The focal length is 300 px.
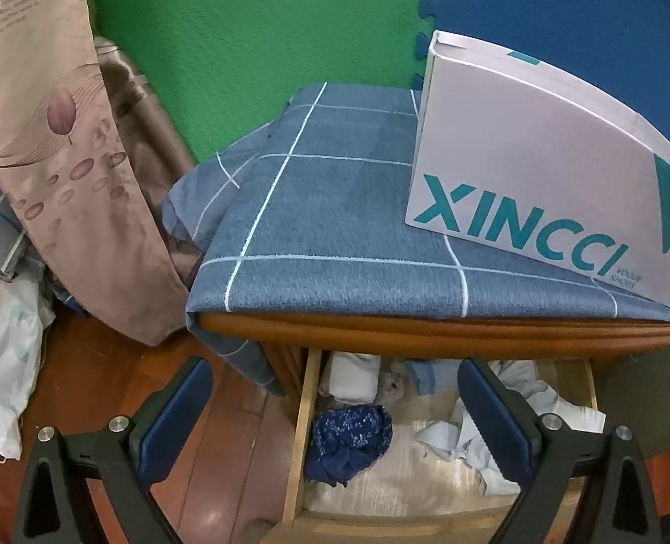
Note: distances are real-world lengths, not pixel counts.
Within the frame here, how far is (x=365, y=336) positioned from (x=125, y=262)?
1.675ft

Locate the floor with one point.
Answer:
[82,380]

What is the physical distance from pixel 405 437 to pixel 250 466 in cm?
36.1

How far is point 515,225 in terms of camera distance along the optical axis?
167mm

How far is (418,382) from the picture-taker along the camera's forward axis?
0.337 metres

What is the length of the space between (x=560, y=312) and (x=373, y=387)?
20.7cm

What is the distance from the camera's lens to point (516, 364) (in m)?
0.313

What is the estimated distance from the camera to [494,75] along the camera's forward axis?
0.347 feet

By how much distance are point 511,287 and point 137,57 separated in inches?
27.89

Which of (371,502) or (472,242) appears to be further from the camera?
(371,502)

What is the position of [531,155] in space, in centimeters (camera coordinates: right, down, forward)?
(10.5, -6.3, 12.9)

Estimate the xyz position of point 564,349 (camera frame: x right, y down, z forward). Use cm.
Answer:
(15.4, 5.2, 15.6)

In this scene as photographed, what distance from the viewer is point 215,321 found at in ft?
0.560

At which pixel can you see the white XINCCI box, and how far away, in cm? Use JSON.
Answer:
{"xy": [533, 174], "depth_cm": 13.6}

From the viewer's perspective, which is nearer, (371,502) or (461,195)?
(461,195)

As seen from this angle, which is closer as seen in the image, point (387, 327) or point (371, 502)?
point (387, 327)

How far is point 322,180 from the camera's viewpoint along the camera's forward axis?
228 mm

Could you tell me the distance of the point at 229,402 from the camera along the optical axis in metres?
0.572

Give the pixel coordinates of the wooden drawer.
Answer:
(300, 434)

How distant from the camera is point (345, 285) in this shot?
154 mm
